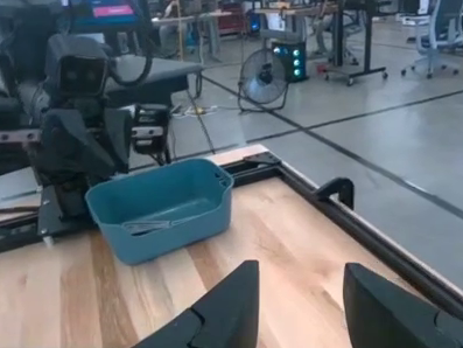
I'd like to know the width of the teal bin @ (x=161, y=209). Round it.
8 in

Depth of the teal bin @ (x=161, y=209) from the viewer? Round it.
26 in

